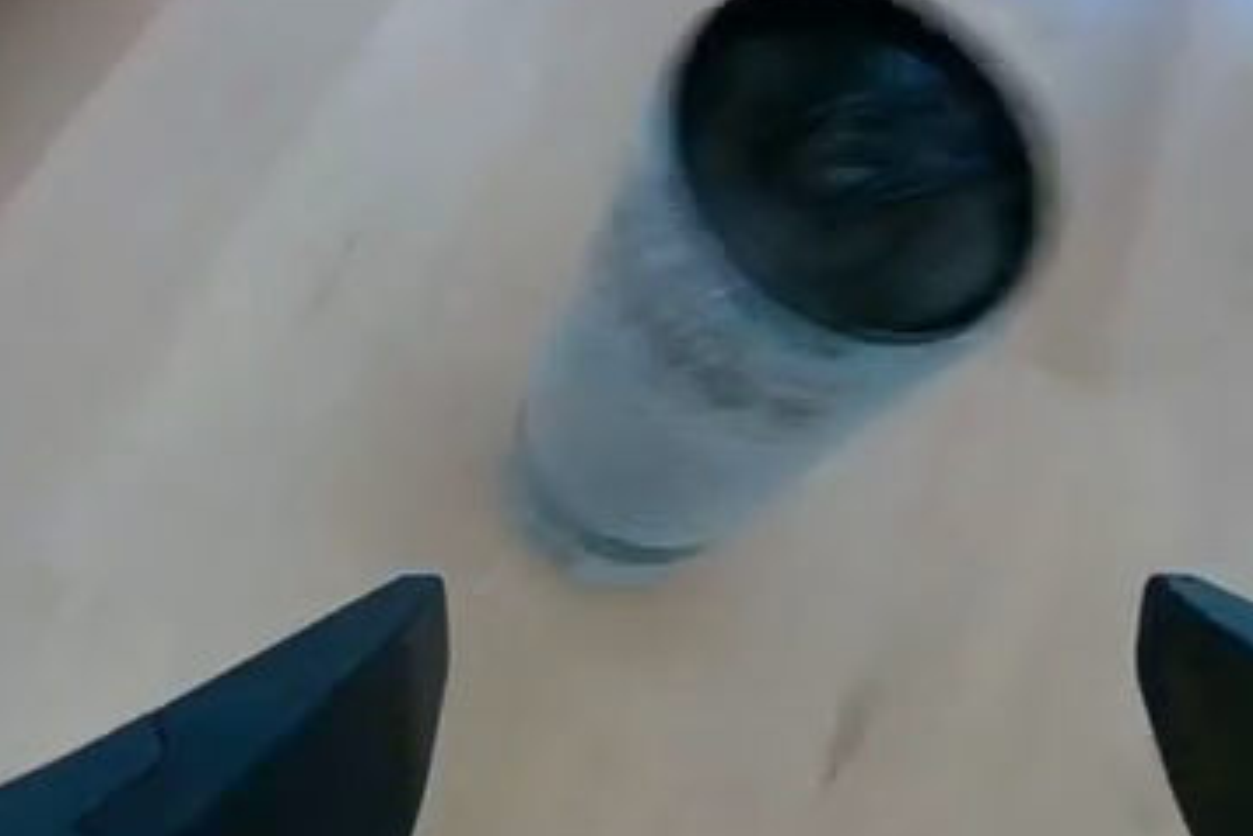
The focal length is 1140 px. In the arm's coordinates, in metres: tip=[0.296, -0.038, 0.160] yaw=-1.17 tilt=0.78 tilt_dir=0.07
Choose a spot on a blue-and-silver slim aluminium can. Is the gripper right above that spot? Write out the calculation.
Blue-and-silver slim aluminium can: pixel (813, 260)
Where the gripper would land: (501, 766)
Offset right in the image ≈ 0.012 m
Offset up in the image ≈ 0.052 m
Image right, in the arm's axes = (cos(yaw), sin(yaw)) = (cos(-1.17), sin(-1.17)) = (0.390, -0.921)
Image up, in the arm's axes = (-sin(yaw), cos(yaw)) = (0.921, 0.390)
Move = offset right · image right + offset up · image up = 0.012 · (0.390, -0.921) + 0.052 · (0.921, 0.390) = (0.053, 0.009) m
Goal = tip + move = (0.296, -0.038) + (0.053, 0.009) = (0.349, -0.029) m
Distance to move = √(0.053² + 0.009²) = 0.054 m
Lined up (within 0.02 m)? 0.054 ≥ 0.02, so no
